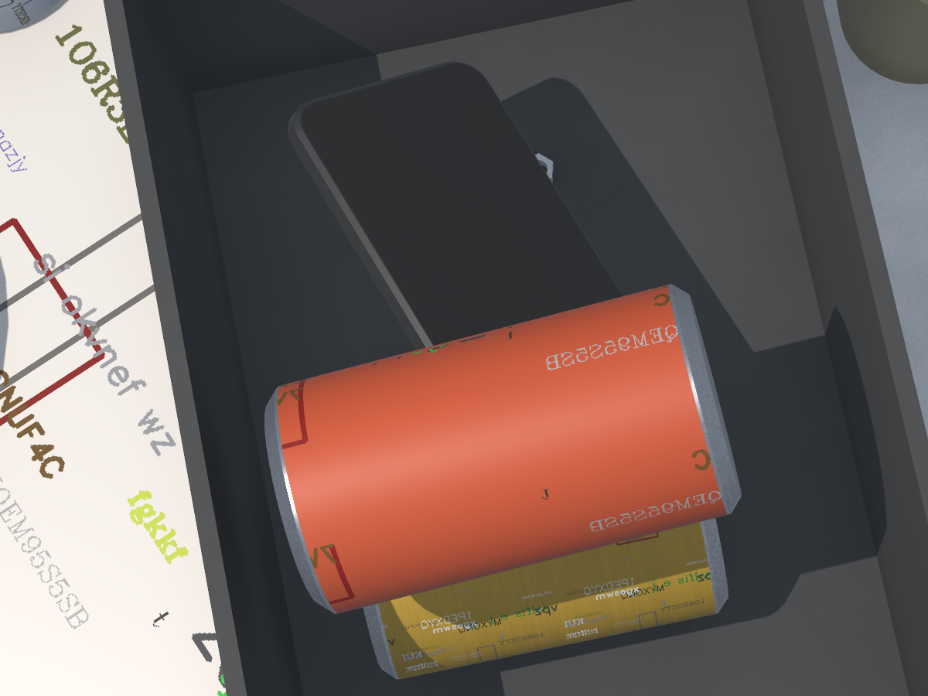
1. Need to know the nearer one: the can located at 500,450 or pixel 657,690.
the can located at 500,450
2. Depth to pixel 701,212, please. (Unit: cm)
~108.2cm
3. Tell me how far into the scene pixel 636,551 sits, measured from the camera. (Unit: cm)
~98.5cm
